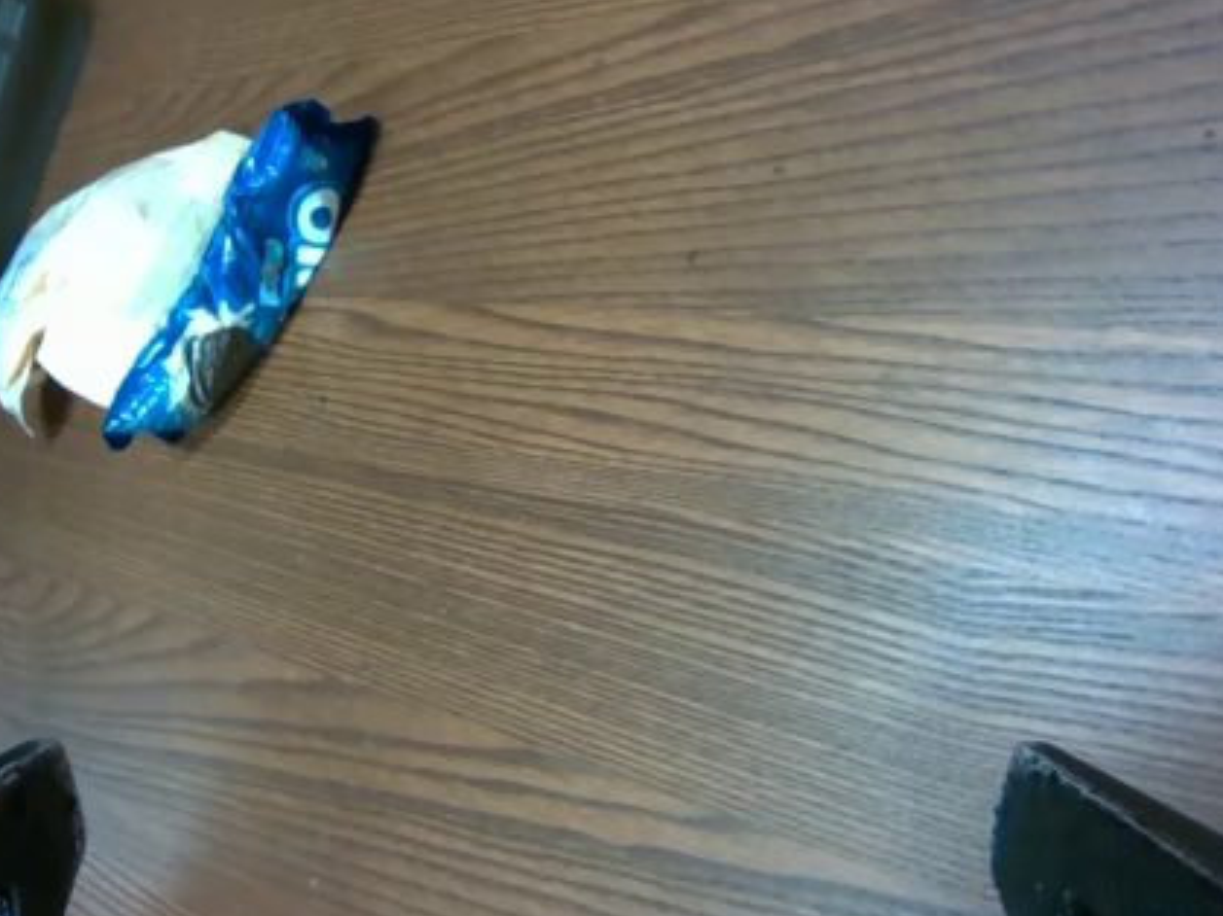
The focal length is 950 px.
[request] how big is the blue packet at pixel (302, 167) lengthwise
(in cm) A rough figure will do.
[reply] End to end, the blue packet at pixel (302, 167) spans about 17 cm.
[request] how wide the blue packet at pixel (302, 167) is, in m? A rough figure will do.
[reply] A grasp on the blue packet at pixel (302, 167) requires a jaw opening of about 0.04 m.
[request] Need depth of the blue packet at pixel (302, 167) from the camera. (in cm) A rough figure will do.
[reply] The camera is separated from the blue packet at pixel (302, 167) by 42 cm.
